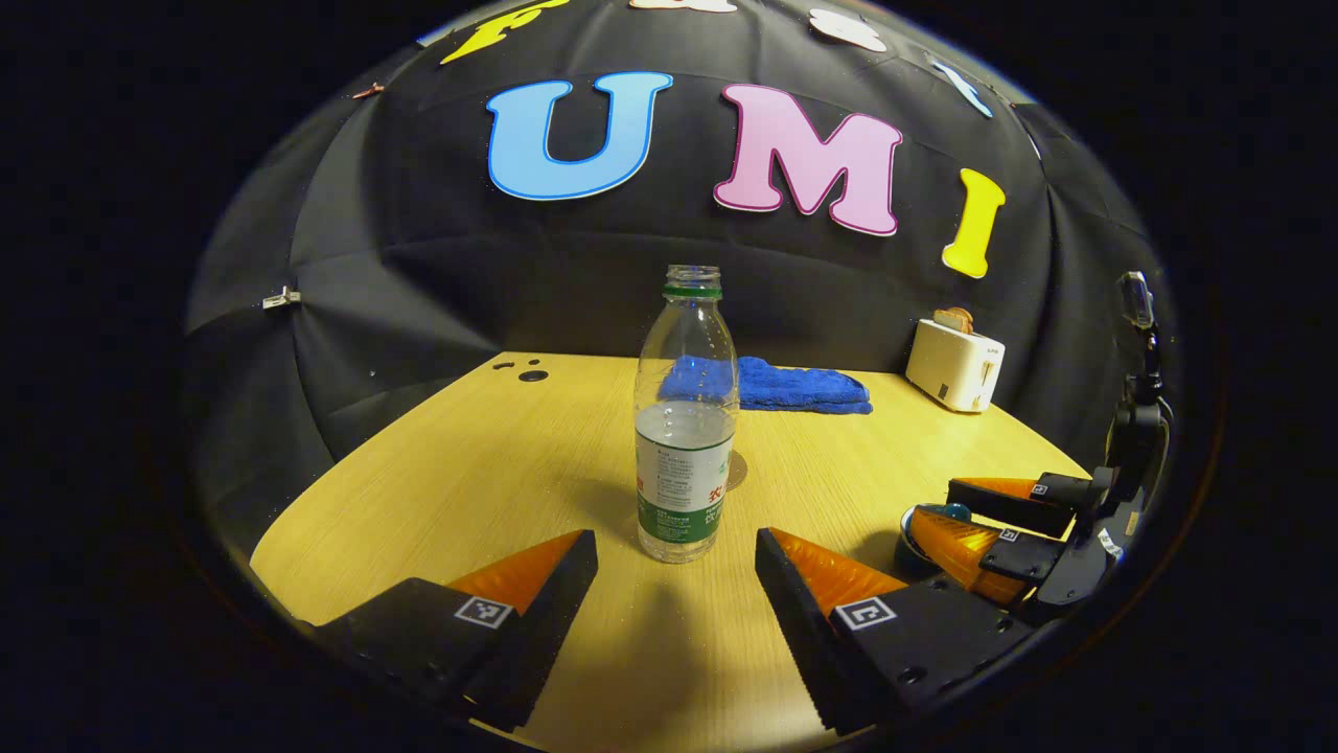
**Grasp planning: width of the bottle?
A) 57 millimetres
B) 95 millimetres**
A)

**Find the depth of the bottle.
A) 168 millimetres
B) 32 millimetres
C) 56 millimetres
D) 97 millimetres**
A)

